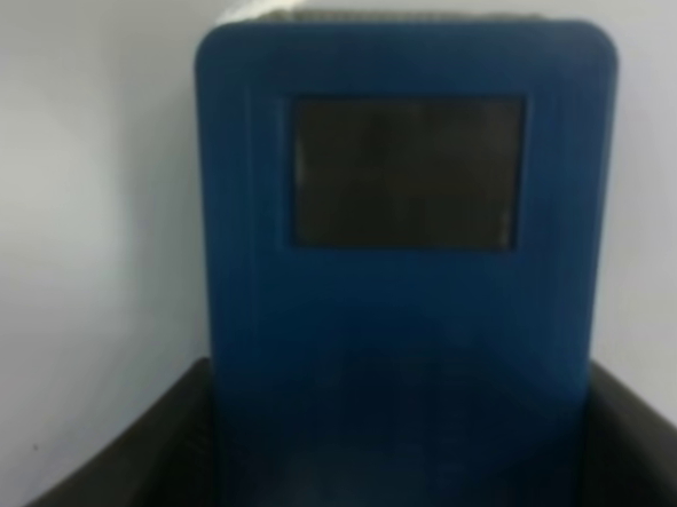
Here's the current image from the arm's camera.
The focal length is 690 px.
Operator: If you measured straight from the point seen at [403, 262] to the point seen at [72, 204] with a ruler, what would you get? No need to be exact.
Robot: ~3 in.
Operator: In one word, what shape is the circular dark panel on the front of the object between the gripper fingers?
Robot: Rectangular
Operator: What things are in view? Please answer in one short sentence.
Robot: A blue object with a dark rectangular panel, two dark gripper fingers and a pale surface are in view.
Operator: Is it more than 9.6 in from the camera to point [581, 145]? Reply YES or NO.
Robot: NO.
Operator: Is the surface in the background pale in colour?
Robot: Yes, it is pale.
